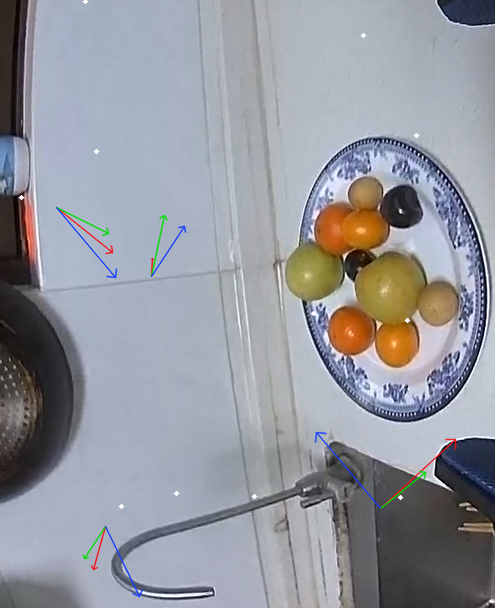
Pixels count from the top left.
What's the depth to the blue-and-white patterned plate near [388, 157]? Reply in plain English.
Roughly 355 mm.
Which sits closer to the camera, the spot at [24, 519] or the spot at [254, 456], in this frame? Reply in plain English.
The spot at [24, 519] is nearer.
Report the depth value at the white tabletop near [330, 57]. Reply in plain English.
Approximately 412 mm.
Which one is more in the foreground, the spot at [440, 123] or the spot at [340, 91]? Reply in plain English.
The spot at [440, 123], I think.
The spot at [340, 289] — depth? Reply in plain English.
About 446 mm.
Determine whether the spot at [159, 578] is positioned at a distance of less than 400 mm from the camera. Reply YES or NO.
NO
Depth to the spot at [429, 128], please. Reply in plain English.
Maybe 326 mm.
